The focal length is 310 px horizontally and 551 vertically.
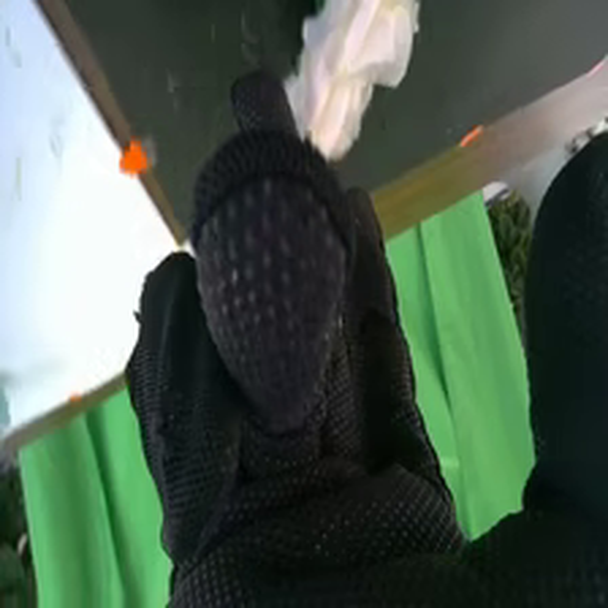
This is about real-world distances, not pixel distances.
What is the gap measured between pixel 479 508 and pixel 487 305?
45.3 centimetres

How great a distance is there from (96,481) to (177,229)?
1.332 meters

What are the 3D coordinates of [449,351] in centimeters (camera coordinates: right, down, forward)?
(57.4, 11.3, 123.2)

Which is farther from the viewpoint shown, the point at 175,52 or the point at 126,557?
the point at 126,557

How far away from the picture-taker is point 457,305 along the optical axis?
1258 mm

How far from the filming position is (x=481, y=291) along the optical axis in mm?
1249

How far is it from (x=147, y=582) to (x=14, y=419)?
3.518 ft

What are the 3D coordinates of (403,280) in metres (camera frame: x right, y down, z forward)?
(0.407, -0.050, 1.300)

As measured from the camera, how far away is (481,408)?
1.211 meters

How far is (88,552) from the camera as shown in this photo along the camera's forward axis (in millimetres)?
1173

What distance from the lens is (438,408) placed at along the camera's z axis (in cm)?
122.8

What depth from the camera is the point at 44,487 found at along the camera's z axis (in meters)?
1.169

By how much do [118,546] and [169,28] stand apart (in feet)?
4.633

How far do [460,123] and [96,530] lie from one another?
1.453 meters

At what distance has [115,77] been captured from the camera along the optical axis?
12.1 centimetres

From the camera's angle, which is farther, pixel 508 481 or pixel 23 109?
pixel 508 481

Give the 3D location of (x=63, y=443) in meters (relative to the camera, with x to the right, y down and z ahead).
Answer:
(-0.968, 0.318, 1.209)

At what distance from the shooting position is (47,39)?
104mm

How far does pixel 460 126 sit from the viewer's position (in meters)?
0.274

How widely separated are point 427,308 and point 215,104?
4.134 feet

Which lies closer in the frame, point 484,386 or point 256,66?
point 256,66
